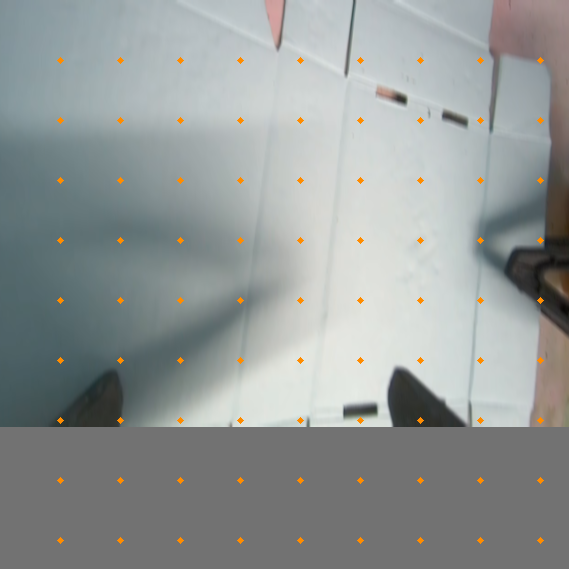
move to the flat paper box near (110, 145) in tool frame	left 45 mm; up 60 mm; forward 36 mm
